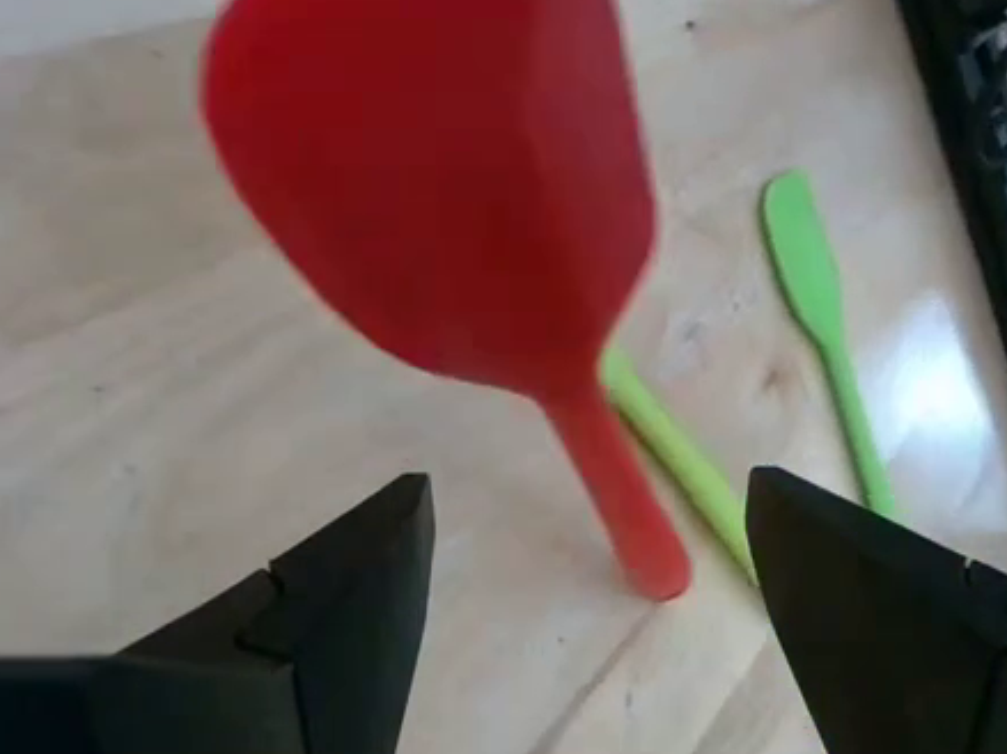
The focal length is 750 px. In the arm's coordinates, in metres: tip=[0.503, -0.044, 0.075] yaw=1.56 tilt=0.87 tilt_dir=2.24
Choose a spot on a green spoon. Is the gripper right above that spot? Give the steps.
Green spoon: at (801, 255)
Going straight down, the gripper lands at: (346, 489)
Offset right in the image ≈ 0.187 m
Offset up in the image ≈ 0.088 m
Image right, in the arm's axes = (cos(yaw), sin(yaw)) = (cos(1.56), sin(1.56)) = (0.011, 1.000)
Image up, in the arm's axes = (-sin(yaw), cos(yaw)) = (-1.000, 0.011)
Move = offset right × image right + offset up × image up = 0.187 × (0.011, 1.000) + 0.088 × (-1.000, 0.011) = (-0.086, 0.188) m
Goal = tip + move = (0.503, -0.044) + (-0.086, 0.188) = (0.417, 0.144) m
Length of the move = √((-0.086)² + 0.188²) = 0.207 m
Lined up (within 0.02 m)? 0.207 ≥ 0.02, so no
